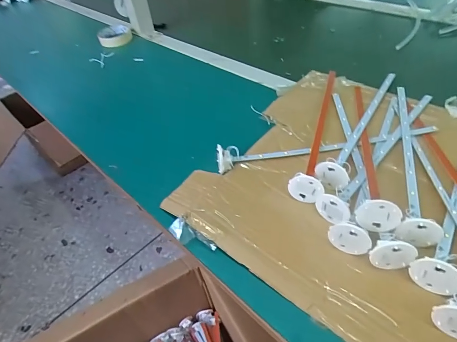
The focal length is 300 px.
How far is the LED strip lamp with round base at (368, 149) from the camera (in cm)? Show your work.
Edges: (354, 87), (389, 231)
Actual size ≈ 18.6 cm
Apparent size = √((389 - 354)² + (231 - 87)²) = 148 px
Depth = focal length × actual size / apparent size = 300 × 18.6 / 148 = 37.7 cm
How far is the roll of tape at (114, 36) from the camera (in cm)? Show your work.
Edges: (98, 40), (131, 31)
Actual size ≈ 8.3 cm
Apparent size = √((131 - 98)² + (40 - 31)²) = 34 px
Depth = focal length × actual size / apparent size = 300 × 8.3 / 34 = 73.2 cm
